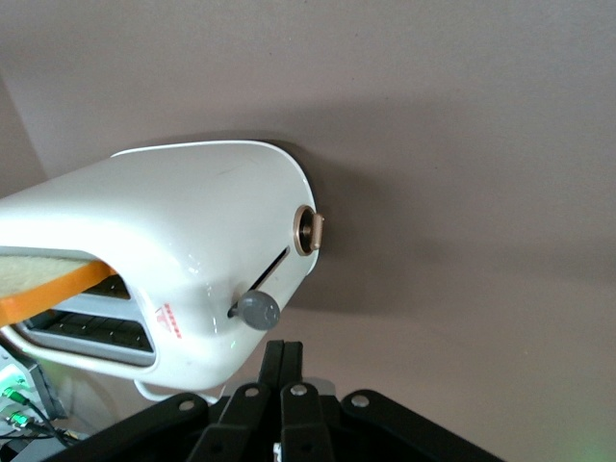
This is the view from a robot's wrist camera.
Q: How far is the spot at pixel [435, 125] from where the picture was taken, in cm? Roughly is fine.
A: 26
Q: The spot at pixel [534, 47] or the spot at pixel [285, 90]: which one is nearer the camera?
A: spot at pixel [534, 47]
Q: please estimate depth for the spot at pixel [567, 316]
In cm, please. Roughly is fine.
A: 29
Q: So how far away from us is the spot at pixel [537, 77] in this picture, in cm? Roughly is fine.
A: 23
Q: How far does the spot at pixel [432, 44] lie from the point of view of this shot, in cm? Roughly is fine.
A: 24
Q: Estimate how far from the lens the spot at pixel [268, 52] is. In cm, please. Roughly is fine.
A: 28
